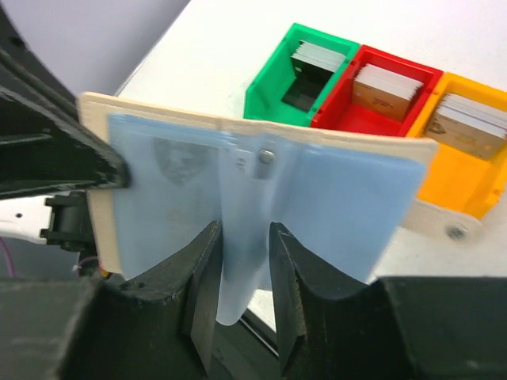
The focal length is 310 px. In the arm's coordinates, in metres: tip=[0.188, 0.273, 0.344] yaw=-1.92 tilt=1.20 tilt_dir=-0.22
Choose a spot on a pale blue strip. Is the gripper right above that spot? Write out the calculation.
Pale blue strip: at (238, 269)
Going straight down, the gripper lands at: (245, 228)
Error right in the picture ≈ -0.005 m
Error up in the picture ≈ -0.019 m
Picture right, in the arm's axes = (cos(yaw), sin(yaw)) = (cos(-1.92), sin(-1.92)) = (-0.342, -0.940)
Picture up, in the arm's axes = (-sin(yaw), cos(yaw)) = (0.940, -0.342)
Move = error right × picture right + error up × picture up = -0.005 × (-0.342, -0.940) + (-0.019) × (0.940, -0.342) = (-0.016, 0.011) m
Goal = tip + move = (0.188, 0.273) + (-0.016, 0.011) = (0.172, 0.284) m
Length of the move = √((-0.016)² + 0.011²) = 0.019 m
Lined up (within 0.02 m)? 0.019 < 0.02, so yes
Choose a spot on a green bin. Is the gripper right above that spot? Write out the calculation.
Green bin: at (269, 89)
Going straight down, the gripper lands at: (245, 228)
Error right in the picture ≈ -0.064 m, ignoring height (the point only appears right of the landing spot because of the viewpoint)
Error up in the picture ≈ 0.295 m
Picture right, in the arm's axes = (cos(yaw), sin(yaw)) = (cos(-1.92), sin(-1.92)) = (-0.342, -0.940)
Picture up, in the arm's axes = (-sin(yaw), cos(yaw)) = (0.940, -0.342)
Move = error right × picture right + error up × picture up = -0.064 × (-0.342, -0.940) + 0.295 × (0.940, -0.342) = (0.299, -0.041) m
Goal = tip + move = (0.188, 0.273) + (0.299, -0.041) = (0.487, 0.232) m
Length of the move = √(0.299² + (-0.041)²) = 0.302 m
Lined up (within 0.02 m)? 0.302 ≥ 0.02, so no
